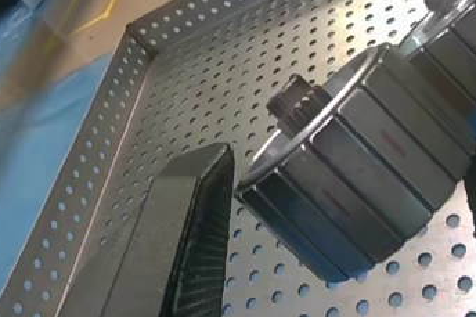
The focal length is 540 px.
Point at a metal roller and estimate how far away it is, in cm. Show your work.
Pixel: (367, 154)
Endpoints: (277, 233), (426, 83)
Apparent span = √((426 − 277)² + (233 − 83)²) = 211 px
Actual span ≈ 3.4 cm
Depth = focal length × actual span / apparent span = 540 × 3.4 / 211 = 8.7 cm
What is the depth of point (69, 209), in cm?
38.1
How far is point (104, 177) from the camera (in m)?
0.42
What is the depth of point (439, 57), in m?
0.09
